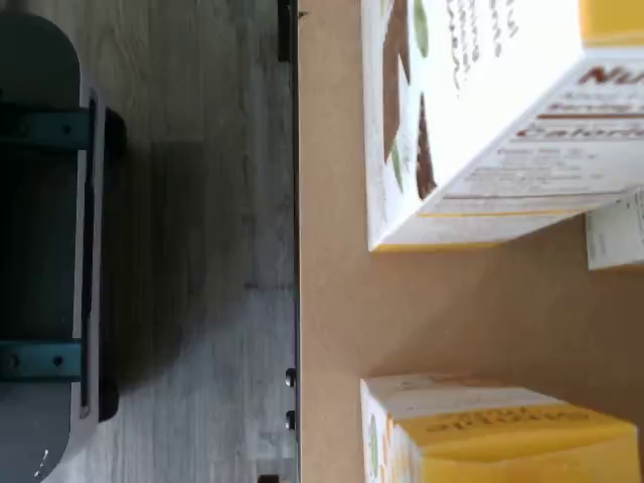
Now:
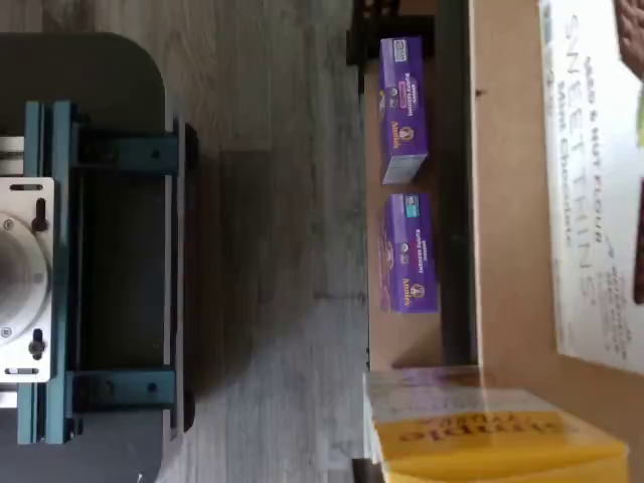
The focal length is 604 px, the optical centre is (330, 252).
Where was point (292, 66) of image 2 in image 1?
[225, 62]
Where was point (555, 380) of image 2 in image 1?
[371, 277]
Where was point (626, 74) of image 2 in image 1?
out of view
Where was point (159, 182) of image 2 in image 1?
[73, 158]
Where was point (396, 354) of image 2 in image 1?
hidden
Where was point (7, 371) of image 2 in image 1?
out of view
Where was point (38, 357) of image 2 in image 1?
out of view
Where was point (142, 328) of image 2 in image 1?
[51, 303]
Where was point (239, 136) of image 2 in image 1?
[171, 128]
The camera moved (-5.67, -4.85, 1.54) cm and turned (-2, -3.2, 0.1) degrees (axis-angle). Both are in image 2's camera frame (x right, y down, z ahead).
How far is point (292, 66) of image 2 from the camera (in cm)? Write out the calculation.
Same point in image 1: (225, 62)
Lens distortion: small
With the camera's turn undone = (225, 62) rotated by (2, 3.2, -0.1) degrees = (258, 40)
Parallax in x = 258 - 292 = -34 px
Pixels from centre = 258 - 330 = -72 px
Depth = (focal length × move right - pixels from centre × move ahead) / parallax = (604 × (-5.67) - (-72) × 1.54) / (-34) = (-3424.68 - (-110.88)) / (-34) = -3313.8 / (-34) = 97.5 cm
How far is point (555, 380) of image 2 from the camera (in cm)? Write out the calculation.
Same point in image 1: (371, 277)
Lens distortion: small
With the camera's turn undone = (371, 277) rotated by (2, 3.2, -0.1) degrees = (405, 256)
Parallax in x = 405 - 555 = -150 px
Pixels from centre = 405 - 330 = 75 px
Depth = (focal length × move right - pixels from centre × move ahead) / parallax = (604 × (-5.67) - 75 × 1.54) / (-150) = (-3424.68 - 115.5) / (-150) = -3540.18 / (-150) = 23.6 cm
